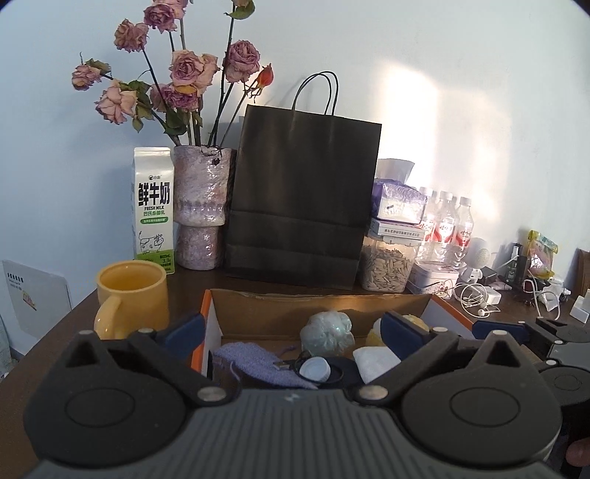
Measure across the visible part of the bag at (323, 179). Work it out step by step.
Real size ≈ 25.0 cm
Endpoints: (236, 167), (371, 187)
Size in pixels = √((371 − 236)² + (187 − 167)²) = 136 px
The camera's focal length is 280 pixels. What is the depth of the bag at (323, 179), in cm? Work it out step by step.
Depth = focal length × real size / size in pixels = 280 × 25.0 / 136 = 51.5 cm
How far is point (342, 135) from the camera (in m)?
0.466
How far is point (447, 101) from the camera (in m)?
0.540
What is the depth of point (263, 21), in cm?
47.1
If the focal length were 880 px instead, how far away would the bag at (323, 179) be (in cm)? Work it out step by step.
Depth = focal length × real size / size in pixels = 880 × 25.0 / 136 = 161.8 cm
